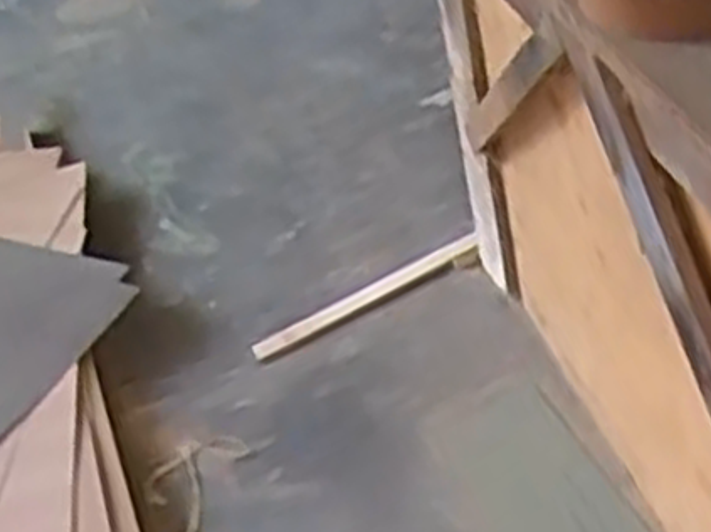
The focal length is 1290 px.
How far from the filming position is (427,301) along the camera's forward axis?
1999mm

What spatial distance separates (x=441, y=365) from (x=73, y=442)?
53.8 cm

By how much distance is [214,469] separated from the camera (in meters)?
1.857

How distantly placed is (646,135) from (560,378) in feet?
2.378

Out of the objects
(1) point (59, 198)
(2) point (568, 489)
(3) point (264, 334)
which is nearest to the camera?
(2) point (568, 489)

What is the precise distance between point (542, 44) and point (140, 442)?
92.2 centimetres

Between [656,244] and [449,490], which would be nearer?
[656,244]

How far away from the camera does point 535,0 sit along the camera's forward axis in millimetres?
1327

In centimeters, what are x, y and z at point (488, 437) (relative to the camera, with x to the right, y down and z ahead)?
(18.6, 24.0, 180.4)

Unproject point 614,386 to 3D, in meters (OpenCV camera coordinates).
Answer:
(0.311, 0.145, 1.540)

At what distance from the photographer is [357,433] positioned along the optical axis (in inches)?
73.23

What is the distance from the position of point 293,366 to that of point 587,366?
53.0 cm

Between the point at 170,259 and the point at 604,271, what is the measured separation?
0.983m

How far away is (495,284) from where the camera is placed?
195.6 centimetres

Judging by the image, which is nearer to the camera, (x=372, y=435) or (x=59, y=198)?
(x=372, y=435)

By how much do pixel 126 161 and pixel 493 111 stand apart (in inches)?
45.69

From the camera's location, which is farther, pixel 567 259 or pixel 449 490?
pixel 449 490

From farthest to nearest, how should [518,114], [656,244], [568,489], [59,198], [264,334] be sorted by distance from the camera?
[59,198] → [264,334] → [568,489] → [518,114] → [656,244]

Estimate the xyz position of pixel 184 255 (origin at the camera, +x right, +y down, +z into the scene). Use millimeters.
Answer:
(-294, -18, 2231)

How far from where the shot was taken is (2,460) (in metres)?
1.833

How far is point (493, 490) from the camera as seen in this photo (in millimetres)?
1751

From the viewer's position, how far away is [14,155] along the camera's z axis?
2510mm

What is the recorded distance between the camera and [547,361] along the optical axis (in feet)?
6.097
